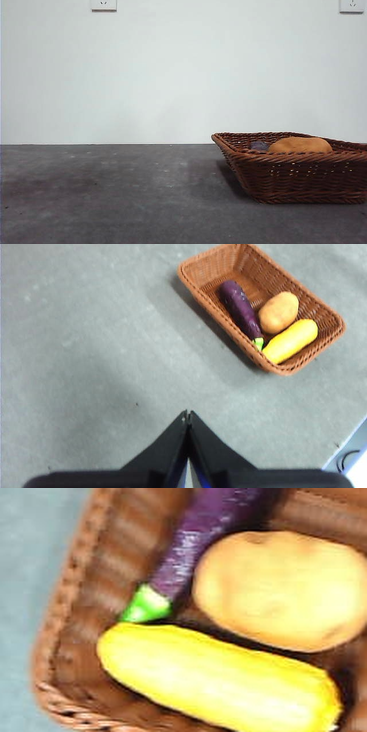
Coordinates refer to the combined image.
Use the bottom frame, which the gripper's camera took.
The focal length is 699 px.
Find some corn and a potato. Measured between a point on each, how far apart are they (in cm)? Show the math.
Corn: at (223, 684), depth ≈ 35.3 cm
Potato: at (285, 591), depth ≈ 33.8 cm
Gap in the image plane ≈ 5.4 cm
Depth gap = 35.3 - 33.8 = 1.5 cm
Distance = √(gap in the image plane² + depth gap²) = √(5.4² + 1.5²) = 5.6 cm
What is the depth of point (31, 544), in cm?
44.1
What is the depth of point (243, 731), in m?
0.356
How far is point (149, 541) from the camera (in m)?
0.401
